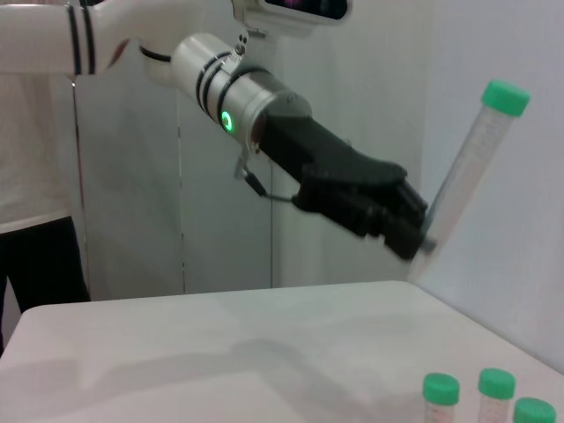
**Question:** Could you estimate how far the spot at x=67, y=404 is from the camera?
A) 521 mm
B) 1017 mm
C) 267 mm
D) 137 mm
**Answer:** A) 521 mm

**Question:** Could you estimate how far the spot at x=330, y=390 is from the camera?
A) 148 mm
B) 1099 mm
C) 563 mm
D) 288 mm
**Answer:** C) 563 mm

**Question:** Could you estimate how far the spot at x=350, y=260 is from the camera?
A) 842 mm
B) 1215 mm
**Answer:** B) 1215 mm

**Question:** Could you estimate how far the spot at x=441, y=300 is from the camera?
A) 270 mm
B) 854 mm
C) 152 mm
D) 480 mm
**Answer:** B) 854 mm

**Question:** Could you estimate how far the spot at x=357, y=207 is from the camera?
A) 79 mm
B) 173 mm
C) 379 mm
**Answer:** C) 379 mm

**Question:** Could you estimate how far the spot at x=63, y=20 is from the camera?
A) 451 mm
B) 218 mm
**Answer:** A) 451 mm

